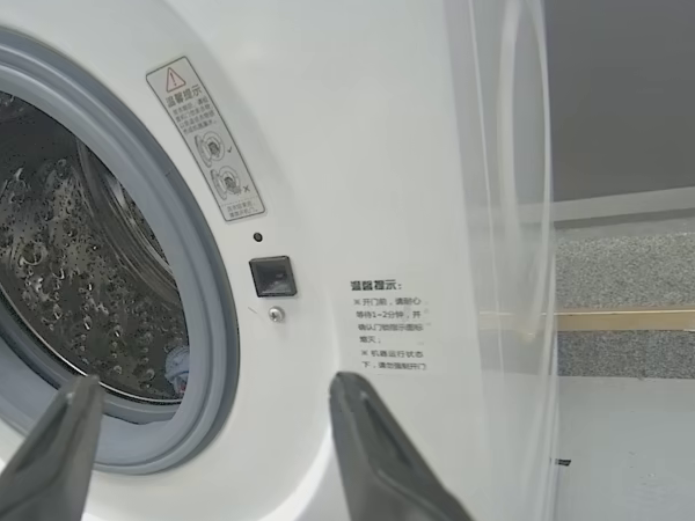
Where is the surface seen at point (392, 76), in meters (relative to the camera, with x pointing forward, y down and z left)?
(0.228, -0.068, -0.015)

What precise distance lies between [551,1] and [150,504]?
99.0 centimetres

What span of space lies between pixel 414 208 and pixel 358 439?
0.549 feet

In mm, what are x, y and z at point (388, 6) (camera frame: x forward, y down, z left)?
(219, -91, -13)

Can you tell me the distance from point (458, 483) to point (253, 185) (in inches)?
7.10

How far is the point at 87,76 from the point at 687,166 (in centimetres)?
107.5

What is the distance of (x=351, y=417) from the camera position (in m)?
0.092

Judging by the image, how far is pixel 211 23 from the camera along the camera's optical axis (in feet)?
0.782

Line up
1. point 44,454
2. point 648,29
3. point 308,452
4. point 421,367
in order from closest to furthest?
point 44,454, point 421,367, point 308,452, point 648,29

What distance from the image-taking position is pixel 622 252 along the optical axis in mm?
1047

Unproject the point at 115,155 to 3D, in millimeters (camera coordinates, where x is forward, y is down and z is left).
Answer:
(294, -58, 124)

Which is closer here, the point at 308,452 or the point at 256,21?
the point at 256,21

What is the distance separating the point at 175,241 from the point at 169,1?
12.2 centimetres

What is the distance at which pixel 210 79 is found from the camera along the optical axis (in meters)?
0.262

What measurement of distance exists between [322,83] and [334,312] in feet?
0.341

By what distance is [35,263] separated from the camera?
1.742 ft

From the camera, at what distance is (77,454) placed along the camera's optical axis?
0.078m

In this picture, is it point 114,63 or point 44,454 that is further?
point 114,63

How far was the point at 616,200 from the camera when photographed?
45.04 inches

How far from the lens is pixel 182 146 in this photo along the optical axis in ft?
0.941

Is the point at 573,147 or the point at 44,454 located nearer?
the point at 44,454

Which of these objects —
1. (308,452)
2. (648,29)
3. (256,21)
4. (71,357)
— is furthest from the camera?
(648,29)

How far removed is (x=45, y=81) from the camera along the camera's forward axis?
0.958ft
